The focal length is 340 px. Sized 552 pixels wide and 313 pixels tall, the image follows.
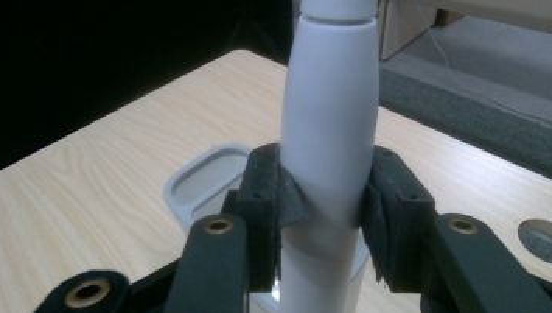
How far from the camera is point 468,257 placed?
0.195 ft

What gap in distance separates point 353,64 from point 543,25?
1652 millimetres

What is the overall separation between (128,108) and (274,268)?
0.524 meters

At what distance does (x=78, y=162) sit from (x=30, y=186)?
5.9cm

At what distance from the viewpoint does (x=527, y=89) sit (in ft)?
5.128

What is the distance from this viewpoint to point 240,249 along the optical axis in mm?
63

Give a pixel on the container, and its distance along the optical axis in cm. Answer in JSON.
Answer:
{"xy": [207, 176], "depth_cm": 27.8}

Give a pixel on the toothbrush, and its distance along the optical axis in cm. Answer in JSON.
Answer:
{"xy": [331, 140], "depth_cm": 8.0}

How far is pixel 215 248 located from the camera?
6.4 centimetres

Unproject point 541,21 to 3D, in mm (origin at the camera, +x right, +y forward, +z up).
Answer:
(1040, 1259, 529)

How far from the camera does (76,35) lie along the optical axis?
2.880 feet

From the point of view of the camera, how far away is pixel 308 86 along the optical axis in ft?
0.252

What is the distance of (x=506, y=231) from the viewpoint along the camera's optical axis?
0.326 m

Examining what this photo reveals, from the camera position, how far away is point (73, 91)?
3.041 ft

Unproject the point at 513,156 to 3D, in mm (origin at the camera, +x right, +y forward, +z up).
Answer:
(991, 1362, 0)

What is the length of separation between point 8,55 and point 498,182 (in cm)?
99.1

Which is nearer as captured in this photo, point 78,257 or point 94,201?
point 78,257

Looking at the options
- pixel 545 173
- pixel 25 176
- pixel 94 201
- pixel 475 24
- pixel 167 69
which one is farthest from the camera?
pixel 475 24

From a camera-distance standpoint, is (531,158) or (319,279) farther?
(531,158)
